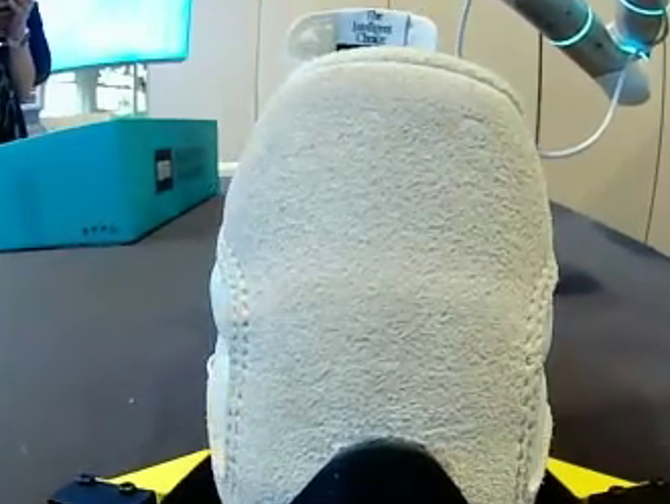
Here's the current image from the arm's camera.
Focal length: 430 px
Question: How far is the spot at [534, 61] from where the picture was taken? [cm] Reply in plain English.
Answer: Relative to the camera, the spot at [534, 61] sits at a depth of 194 centimeters.

Question: How much distance separates the camera from the spot at [465, 74]? [cm] Reply in plain English.
Answer: The spot at [465, 74] appears at a camera distance of 7 centimeters.

Question: Tell me how far into the scene the spot at [376, 338] sits, measured from the camera. [cm] Reply in plain English.
Answer: The camera sees the spot at [376, 338] at a depth of 7 centimeters.

Question: From the camera's point of view, which is nearer: the spot at [423, 427] or the spot at [51, 122]? Reply in plain English.
Answer: In this photo, of the spot at [423, 427] and the spot at [51, 122], the one closer to the camera is the spot at [423, 427].

Question: Find the depth of the spot at [53, 94]. [cm] Reply in plain English.
Answer: The z-distance from the camera to the spot at [53, 94] is 263 centimeters.

Question: Say whether the spot at [104, 96] is located less than 200 centimeters from the camera that shot this.
Answer: no

